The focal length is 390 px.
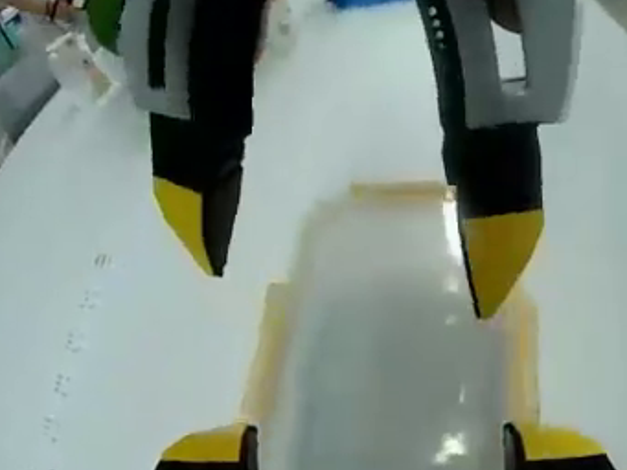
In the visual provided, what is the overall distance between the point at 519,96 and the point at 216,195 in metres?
0.096

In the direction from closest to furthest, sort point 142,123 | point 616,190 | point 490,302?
point 490,302 → point 616,190 → point 142,123

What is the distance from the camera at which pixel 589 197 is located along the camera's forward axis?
0.761 ft

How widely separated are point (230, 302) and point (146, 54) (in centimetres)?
20.0

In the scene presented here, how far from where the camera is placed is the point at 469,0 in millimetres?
63

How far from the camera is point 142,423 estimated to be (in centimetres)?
23.4

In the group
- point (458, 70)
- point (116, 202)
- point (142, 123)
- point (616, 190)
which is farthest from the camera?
point (142, 123)

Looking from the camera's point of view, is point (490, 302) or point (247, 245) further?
point (247, 245)

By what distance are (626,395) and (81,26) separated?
2.748ft

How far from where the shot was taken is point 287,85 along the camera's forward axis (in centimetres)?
42.4

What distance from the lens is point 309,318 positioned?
0.246 m

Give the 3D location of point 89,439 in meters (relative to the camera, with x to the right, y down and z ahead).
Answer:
(-0.182, 0.153, 0.236)

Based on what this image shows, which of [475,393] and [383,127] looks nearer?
[475,393]

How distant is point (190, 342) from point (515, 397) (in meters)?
0.214

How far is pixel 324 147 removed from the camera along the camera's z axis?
33.9 cm

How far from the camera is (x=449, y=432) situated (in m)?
0.180

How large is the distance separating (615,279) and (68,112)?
0.891 metres

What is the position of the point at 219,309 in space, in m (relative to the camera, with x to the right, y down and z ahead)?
(-0.068, 0.052, 0.270)

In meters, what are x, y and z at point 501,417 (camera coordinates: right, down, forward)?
(0.097, 0.099, 0.174)

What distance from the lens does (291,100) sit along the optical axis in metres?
0.402

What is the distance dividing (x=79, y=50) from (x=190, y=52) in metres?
0.665

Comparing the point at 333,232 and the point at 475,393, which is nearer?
the point at 475,393

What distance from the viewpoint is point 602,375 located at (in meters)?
0.165
